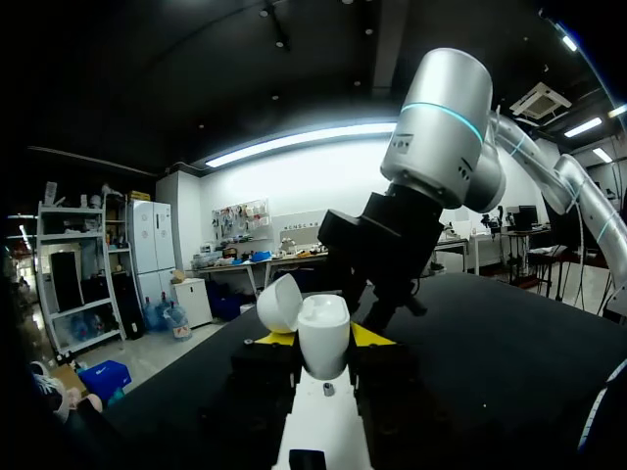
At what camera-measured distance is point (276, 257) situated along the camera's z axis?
2818 millimetres

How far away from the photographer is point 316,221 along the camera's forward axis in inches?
124.41

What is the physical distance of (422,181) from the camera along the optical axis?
15.9 centimetres

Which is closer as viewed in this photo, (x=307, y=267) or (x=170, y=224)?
(x=307, y=267)

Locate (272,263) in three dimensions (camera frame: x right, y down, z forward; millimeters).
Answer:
(-724, 229, 2652)

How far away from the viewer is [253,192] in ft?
10.806

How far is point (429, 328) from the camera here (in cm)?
29.2

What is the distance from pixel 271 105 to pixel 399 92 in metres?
2.056

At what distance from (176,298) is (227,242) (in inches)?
58.43

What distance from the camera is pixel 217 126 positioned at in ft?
9.407

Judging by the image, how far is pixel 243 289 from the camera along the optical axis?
3.038 metres

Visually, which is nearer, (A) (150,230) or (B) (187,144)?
(A) (150,230)

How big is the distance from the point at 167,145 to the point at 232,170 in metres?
1.546

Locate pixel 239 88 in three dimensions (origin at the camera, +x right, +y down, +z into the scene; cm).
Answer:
(-128.4, -229.9, 214.4)

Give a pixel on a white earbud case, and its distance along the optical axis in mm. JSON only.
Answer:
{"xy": [323, 338], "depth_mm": 90}

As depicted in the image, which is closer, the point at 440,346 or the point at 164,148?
the point at 440,346

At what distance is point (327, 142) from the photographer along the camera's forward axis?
316.3 centimetres

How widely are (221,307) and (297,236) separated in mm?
1554
